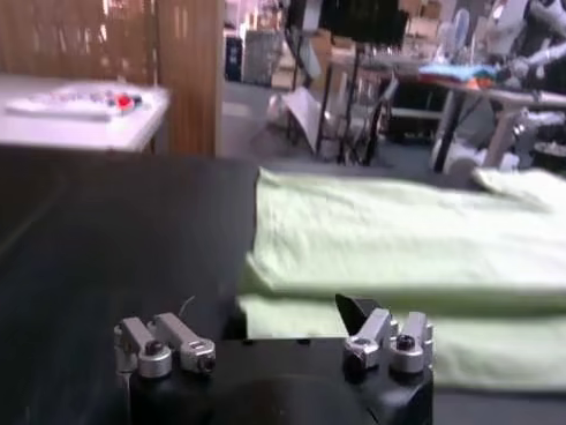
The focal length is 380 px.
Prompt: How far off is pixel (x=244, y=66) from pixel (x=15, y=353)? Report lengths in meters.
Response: 6.31

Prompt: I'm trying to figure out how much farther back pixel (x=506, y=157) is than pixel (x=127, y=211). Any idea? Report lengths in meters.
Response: 2.38

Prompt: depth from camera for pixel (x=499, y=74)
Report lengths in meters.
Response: 2.45

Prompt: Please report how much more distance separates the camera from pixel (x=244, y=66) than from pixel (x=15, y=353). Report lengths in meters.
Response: 5.81

